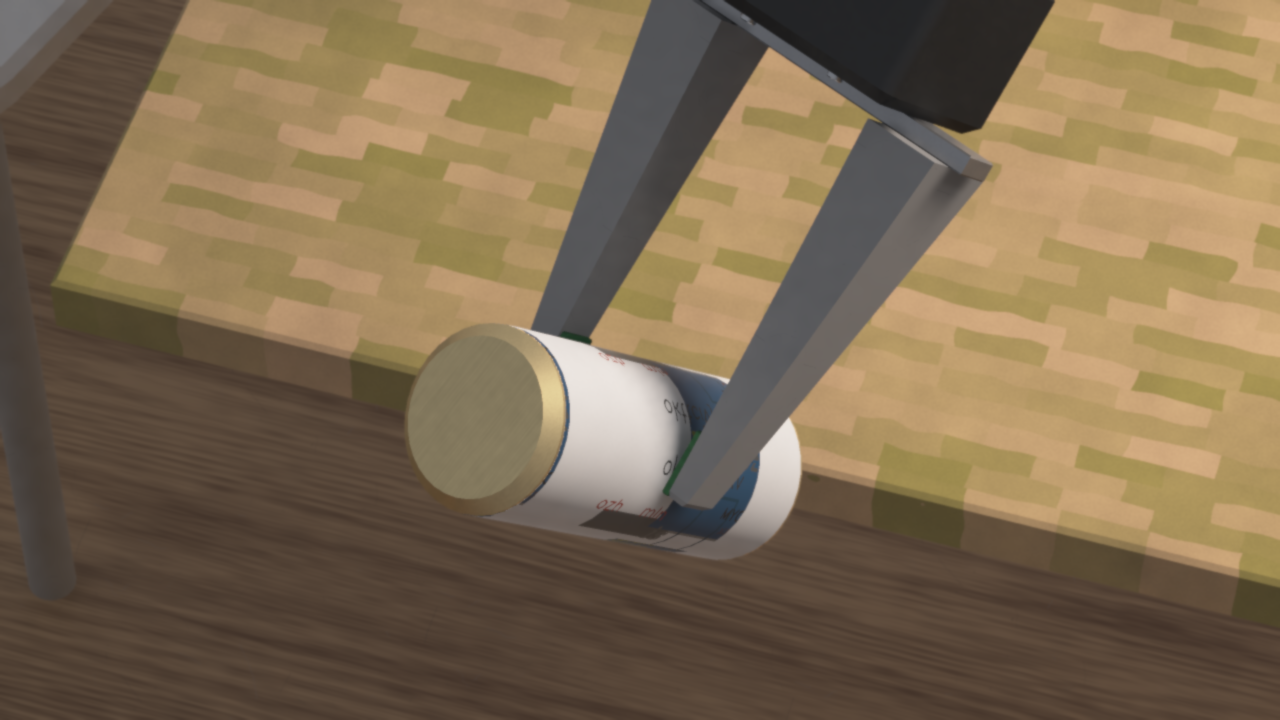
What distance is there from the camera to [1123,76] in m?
1.743

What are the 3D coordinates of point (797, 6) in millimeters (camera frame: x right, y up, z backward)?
(43, 97, -1246)

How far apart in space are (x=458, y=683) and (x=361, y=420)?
19.9cm

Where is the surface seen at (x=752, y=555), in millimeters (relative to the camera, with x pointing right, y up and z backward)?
(67, -116, -2685)

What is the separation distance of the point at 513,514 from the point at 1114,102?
55.9 cm

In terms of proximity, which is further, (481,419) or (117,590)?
(117,590)

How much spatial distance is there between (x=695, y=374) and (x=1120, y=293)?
40.5cm

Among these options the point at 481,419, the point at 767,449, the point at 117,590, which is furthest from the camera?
the point at 117,590

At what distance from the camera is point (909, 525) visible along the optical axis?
1.640m

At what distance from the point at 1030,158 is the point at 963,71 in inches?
18.76

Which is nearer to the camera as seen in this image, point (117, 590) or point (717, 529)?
point (717, 529)

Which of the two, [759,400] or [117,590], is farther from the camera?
[117,590]

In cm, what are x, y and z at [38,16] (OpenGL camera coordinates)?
(-30.8, 17.6, -232.6)

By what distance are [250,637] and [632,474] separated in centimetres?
141.4

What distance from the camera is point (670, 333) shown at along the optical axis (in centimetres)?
166.7

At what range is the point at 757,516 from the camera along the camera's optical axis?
4.326 ft

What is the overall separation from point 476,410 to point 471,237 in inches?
18.13

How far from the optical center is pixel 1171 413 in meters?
1.647

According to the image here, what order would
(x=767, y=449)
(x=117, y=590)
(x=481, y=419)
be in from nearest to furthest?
(x=481, y=419) < (x=767, y=449) < (x=117, y=590)

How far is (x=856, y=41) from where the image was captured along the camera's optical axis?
123.4 centimetres

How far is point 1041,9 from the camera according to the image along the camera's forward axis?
1.258 m

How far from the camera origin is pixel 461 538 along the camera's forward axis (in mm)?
2691

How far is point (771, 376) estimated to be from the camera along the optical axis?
1256 mm
